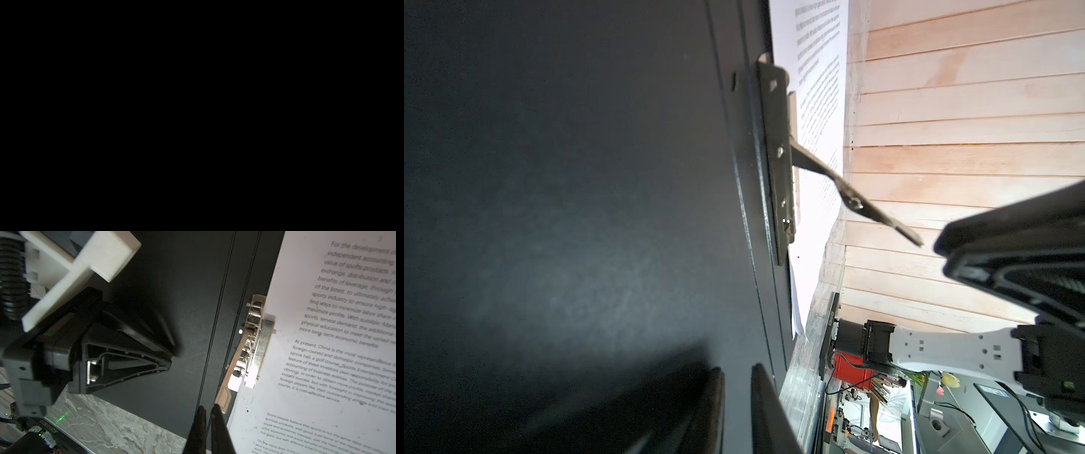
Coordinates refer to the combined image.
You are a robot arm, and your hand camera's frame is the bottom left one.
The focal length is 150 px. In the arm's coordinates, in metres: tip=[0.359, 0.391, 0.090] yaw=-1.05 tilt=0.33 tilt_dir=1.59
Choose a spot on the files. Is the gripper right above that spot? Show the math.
Files: pixel (351, 335)
Spot straight below the gripper: (224, 357)
Gap right in the image: about 0.102 m
Gap up in the image: about 0.035 m
Image right, in the arm's axes = (cos(yaw), sin(yaw)) = (cos(-1.05), sin(-1.05)) = (0.498, -0.867)
Image up, in the arm's axes = (-sin(yaw), cos(yaw)) = (0.867, 0.498)
Move = gap right * image right + gap up * image up = 0.102 * (0.498, -0.867) + 0.035 * (0.867, 0.498) = (0.081, -0.071) m
Goal = tip + move = (0.359, 0.391) + (0.081, -0.071) = (0.440, 0.320) m
Length of the move = sqrt(0.081^2 + (-0.071)^2) = 0.108 m
Lined up (within 0.02 m)? 0.108 >= 0.02, so no
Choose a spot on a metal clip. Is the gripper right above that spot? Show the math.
Metal clip: pixel (255, 345)
Spot straight below the gripper: (224, 357)
Gap right in the image: about 0.030 m
Gap up in the image: about 0.018 m
Image right, in the arm's axes = (cos(yaw), sin(yaw)) = (cos(-1.05), sin(-1.05)) = (0.498, -0.867)
Image up, in the arm's axes = (-sin(yaw), cos(yaw)) = (0.867, 0.498)
Move = gap right * image right + gap up * image up = 0.030 * (0.498, -0.867) + 0.018 * (0.867, 0.498) = (0.031, -0.017) m
Goal = tip + move = (0.359, 0.391) + (0.031, -0.017) = (0.390, 0.374) m
Length of the move = sqrt(0.031^2 + (-0.017)^2) = 0.035 m
Lined up (within 0.02 m)? 0.035 >= 0.02, so no
